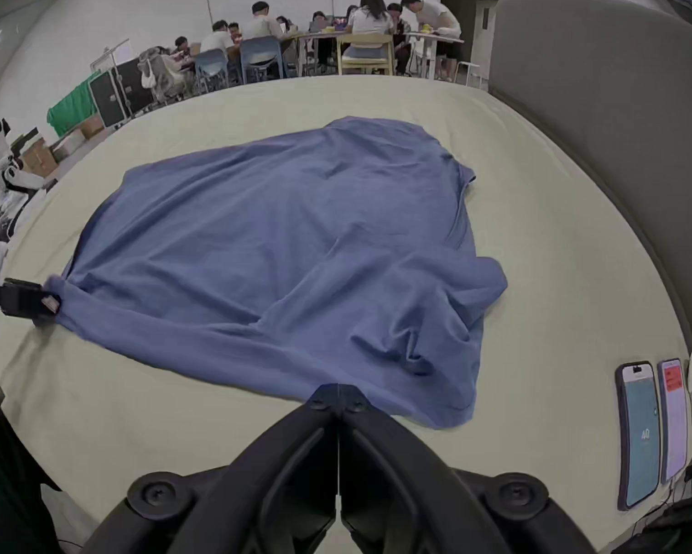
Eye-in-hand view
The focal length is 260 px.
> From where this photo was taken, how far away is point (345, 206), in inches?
About 12.3 inches.
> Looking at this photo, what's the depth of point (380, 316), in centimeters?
About 21.9 centimeters.
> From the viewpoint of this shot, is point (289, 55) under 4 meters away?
Yes.
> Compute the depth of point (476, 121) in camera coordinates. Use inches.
About 21.7 inches.
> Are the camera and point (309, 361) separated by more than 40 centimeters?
No.
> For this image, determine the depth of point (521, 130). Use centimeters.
About 54.2 centimeters.
